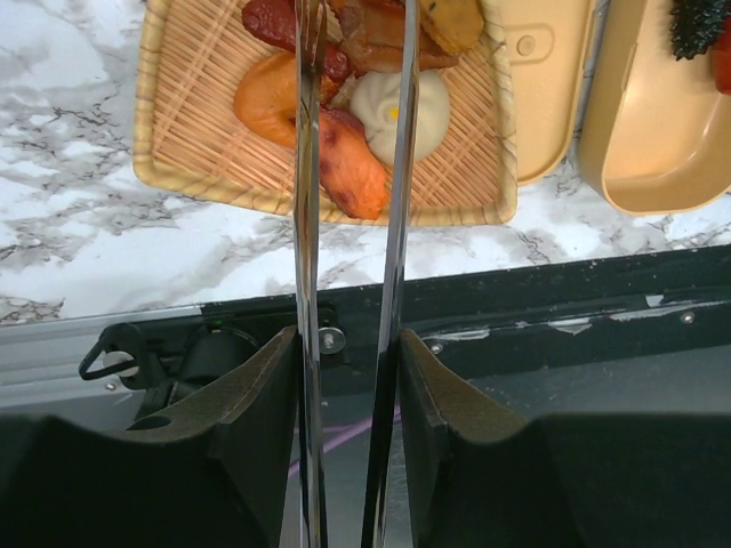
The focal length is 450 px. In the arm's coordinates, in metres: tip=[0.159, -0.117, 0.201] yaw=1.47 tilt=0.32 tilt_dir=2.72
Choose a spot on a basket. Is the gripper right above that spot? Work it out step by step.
Basket: at (183, 148)
Spot straight below the gripper: (333, 182)
Offset right in the picture ≈ -0.088 m
Offset up in the picture ≈ 0.017 m
Picture right, in the arm's axes = (cos(yaw), sin(yaw)) = (cos(1.47), sin(1.47)) = (0.101, 0.995)
Picture up, in the arm's axes = (-sin(yaw), cos(yaw)) = (-0.995, 0.101)
Move = offset right × picture right + offset up × picture up = -0.088 × (0.101, 0.995) + 0.017 × (-0.995, 0.101) = (-0.026, -0.086) m
New position = tip + move = (0.159, -0.117) + (-0.026, -0.086) = (0.133, -0.203) m
Distance to move = √((-0.026)² + (-0.086)²) = 0.090 m
Lined up (within 0.02 m)? 0.090 ≥ 0.02, so no
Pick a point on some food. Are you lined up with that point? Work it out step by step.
Food: at (343, 160)
Spot straight below the gripper: (333, 182)
Offset right in the picture ≈ 0.007 m
Offset up in the picture ≈ 0.014 m
Picture right, in the arm's axes = (cos(yaw), sin(yaw)) = (cos(1.47), sin(1.47)) = (0.101, 0.995)
Picture up, in the arm's axes = (-sin(yaw), cos(yaw)) = (-0.995, 0.101)
Move = offset right × picture right + offset up × picture up = 0.007 × (0.101, 0.995) + 0.014 × (-0.995, 0.101) = (-0.013, 0.008) m
New position = tip + move = (0.159, -0.117) + (-0.013, 0.008) = (0.146, -0.109) m
Distance to move = √((-0.013)² + 0.008²) = 0.015 m
Lined up (within 0.02 m)? 0.015 < 0.02, so yes
